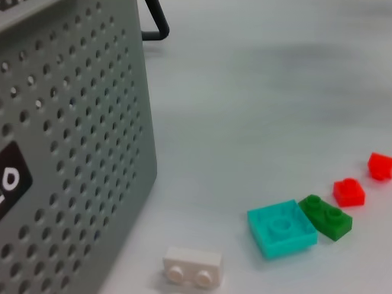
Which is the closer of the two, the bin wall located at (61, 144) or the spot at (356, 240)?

bin wall located at (61, 144)

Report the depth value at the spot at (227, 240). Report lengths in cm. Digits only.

28.3

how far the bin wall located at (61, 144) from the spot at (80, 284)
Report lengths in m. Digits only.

0.074

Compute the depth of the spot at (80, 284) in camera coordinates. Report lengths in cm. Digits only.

23.0

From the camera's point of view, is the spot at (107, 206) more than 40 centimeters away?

No

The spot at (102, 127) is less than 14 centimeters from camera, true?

No

